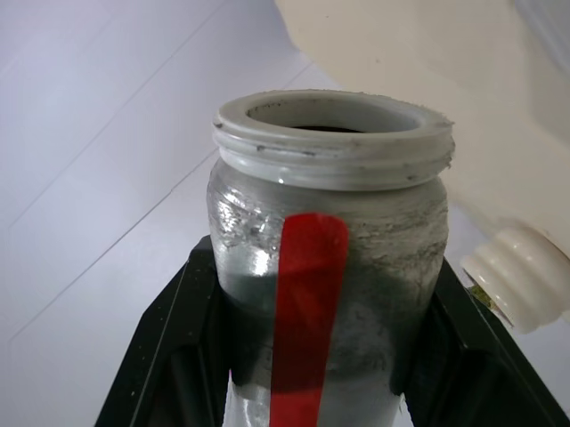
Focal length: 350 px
Depth to the surface at (x=336, y=127), please. (in millimeters) A rough figure will do. Number only.
=> 75
Please compare the surface at (x=110, y=133) and the surface at (x=439, y=215) and say which is nearer to the camera.
=> surface at (x=439, y=215)
Which would the camera see as farther away: the surface at (x=229, y=179) or the surface at (x=91, y=100)?
=> surface at (x=91, y=100)
What's the distance from my viewpoint to the surface at (x=197, y=254), in millimeters? A rough figure will do. Number only.
=> 76
does the camera sit more than 30 mm from the surface at (x=442, y=145)
=> yep
Distance between the surface at (x=336, y=127) and the surface at (x=442, y=145) please
(in millimeters) A rough figure will do. Number only.
=> 23
